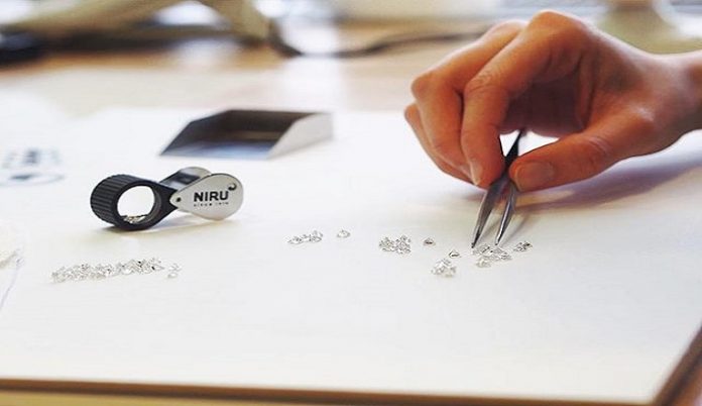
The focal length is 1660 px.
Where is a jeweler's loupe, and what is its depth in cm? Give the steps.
Location: (168, 197)
Edge pixels: (90, 203), (243, 191)
Span in the image = sqrt((243 - 90)^2 + (203 - 191)^2) = 153 px
Physical span ≈ 6.2 cm
Distance = focal length * physical span / span in the image = 1660 * 6.2 / 153 = 67.3 cm
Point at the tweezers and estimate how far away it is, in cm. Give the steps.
Location: (496, 196)
Edge pixels: (473, 247), (523, 128)
Span in the image = sqrt((523 - 473)^2 + (247 - 128)^2) = 129 px
Physical span ≈ 5.2 cm
Distance = focal length * physical span / span in the image = 1660 * 5.2 / 129 = 66.9 cm
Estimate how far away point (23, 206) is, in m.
0.705
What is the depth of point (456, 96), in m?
0.702
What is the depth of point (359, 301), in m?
0.571
